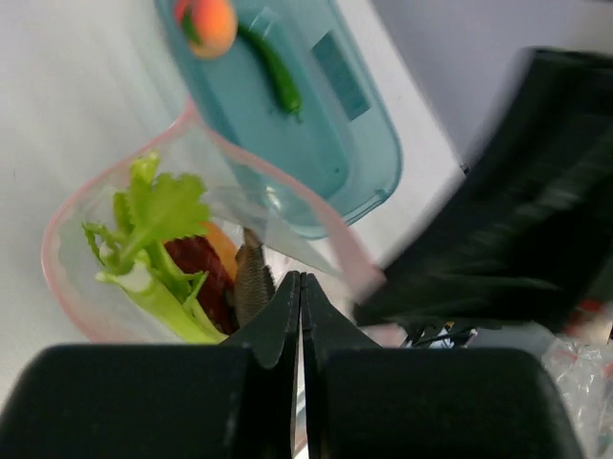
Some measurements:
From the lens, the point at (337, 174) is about 0.59 metres away.
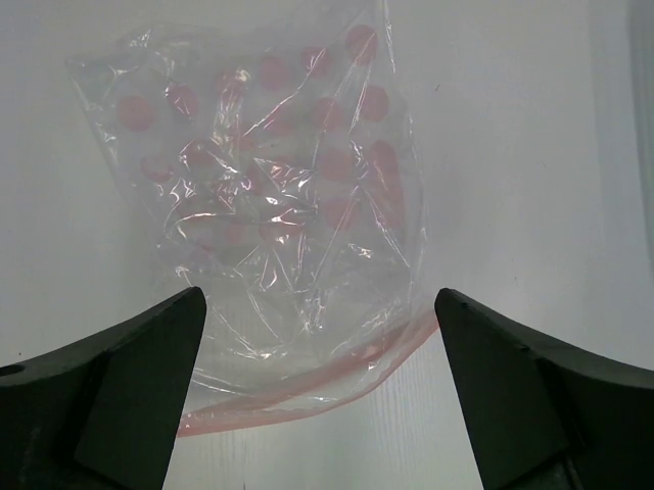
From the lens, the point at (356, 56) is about 0.36 metres away.
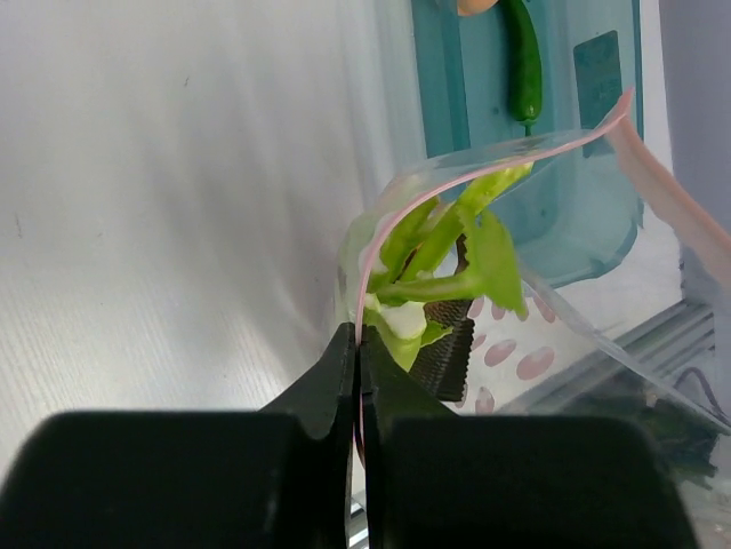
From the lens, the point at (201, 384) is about 0.36 metres away.
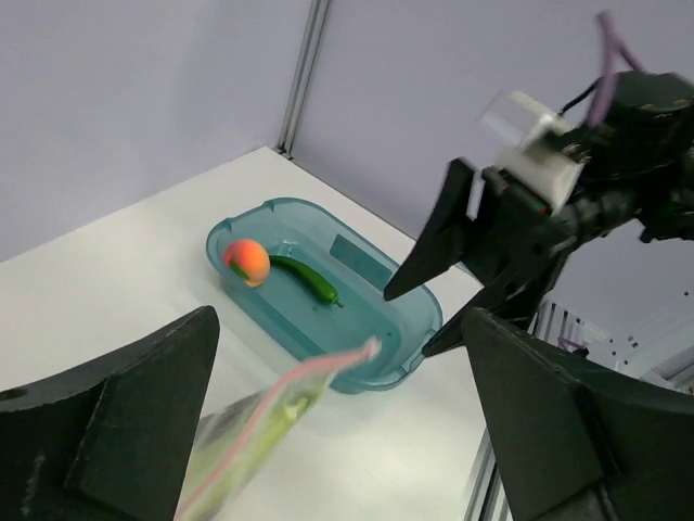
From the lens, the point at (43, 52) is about 0.48 metres away.
